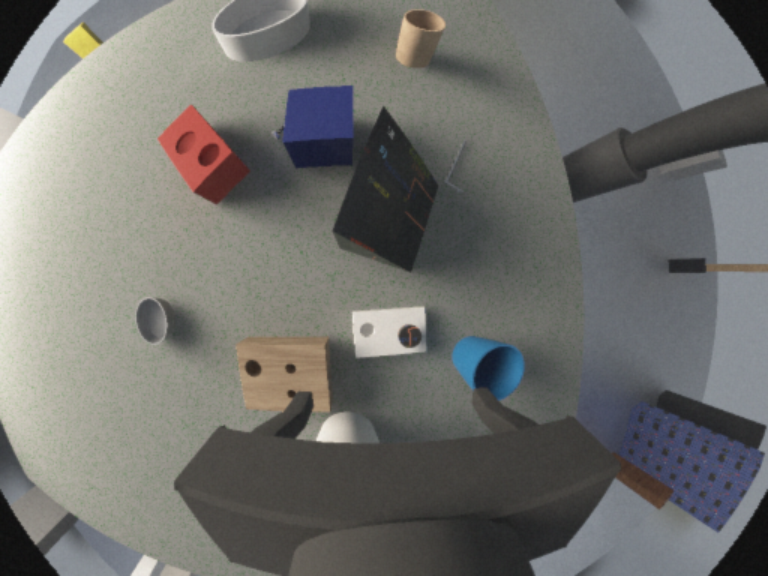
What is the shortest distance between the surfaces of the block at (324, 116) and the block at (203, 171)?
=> 4.3 cm
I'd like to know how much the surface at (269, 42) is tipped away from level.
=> 89°
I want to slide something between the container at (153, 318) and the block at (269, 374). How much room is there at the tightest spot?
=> 8.0 cm
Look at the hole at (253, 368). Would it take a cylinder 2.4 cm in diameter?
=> no
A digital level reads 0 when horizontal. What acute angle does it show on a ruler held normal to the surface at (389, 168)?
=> 36°
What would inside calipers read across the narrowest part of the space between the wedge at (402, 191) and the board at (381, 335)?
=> 2.9 cm
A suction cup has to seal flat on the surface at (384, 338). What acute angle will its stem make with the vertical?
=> 0°
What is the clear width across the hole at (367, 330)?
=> 1.2 cm
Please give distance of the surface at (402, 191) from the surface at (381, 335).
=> 11.5 cm
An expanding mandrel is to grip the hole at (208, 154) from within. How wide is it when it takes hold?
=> 2.1 cm
